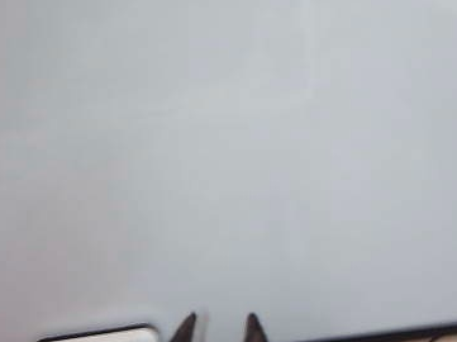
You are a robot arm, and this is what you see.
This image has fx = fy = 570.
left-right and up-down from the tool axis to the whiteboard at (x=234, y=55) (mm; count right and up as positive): -35, -146
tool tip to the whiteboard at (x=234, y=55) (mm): 406
